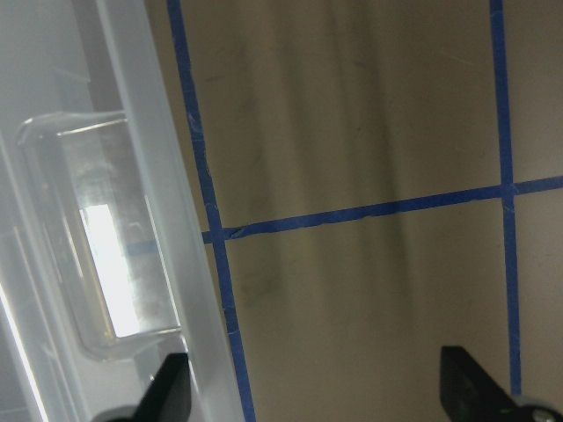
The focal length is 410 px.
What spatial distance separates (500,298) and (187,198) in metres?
0.273

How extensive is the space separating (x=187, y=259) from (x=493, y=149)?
258mm

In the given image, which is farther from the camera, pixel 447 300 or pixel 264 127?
pixel 447 300

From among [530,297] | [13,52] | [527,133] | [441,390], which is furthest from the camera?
[530,297]

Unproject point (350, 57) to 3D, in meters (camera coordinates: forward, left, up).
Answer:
(0.307, -0.050, 0.115)

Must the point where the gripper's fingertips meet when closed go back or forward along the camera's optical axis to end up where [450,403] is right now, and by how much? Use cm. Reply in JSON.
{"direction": "back", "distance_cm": 2.3}

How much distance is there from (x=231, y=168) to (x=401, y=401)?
25.1cm

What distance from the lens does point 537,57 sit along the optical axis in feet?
1.017

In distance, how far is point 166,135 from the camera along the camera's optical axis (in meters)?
0.313

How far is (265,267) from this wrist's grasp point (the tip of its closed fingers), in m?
0.177

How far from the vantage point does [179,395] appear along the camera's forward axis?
5.13 inches

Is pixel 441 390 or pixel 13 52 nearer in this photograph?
pixel 441 390

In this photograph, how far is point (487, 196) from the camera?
1.078ft

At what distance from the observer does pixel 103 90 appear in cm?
30.5

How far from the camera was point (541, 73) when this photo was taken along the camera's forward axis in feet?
1.024

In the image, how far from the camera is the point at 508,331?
0.351 m

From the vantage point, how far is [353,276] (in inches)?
13.31

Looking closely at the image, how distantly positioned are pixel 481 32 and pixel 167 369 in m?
0.315

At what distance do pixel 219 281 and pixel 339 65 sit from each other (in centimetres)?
19.5

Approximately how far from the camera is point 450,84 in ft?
1.025

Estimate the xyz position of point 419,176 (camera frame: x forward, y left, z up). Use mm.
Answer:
(324, -108, 28)

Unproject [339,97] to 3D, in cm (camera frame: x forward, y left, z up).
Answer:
(31.2, -4.2, 8.7)

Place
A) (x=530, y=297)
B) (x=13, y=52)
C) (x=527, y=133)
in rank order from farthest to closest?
(x=530, y=297) → (x=527, y=133) → (x=13, y=52)

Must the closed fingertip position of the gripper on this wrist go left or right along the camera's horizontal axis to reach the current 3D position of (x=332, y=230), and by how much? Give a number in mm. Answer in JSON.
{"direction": "right", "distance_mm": 28}

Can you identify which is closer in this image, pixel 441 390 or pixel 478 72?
pixel 441 390

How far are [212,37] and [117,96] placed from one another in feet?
0.274

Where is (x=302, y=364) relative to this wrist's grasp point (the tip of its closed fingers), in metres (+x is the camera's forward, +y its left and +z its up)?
(0.191, -0.004, -0.074)
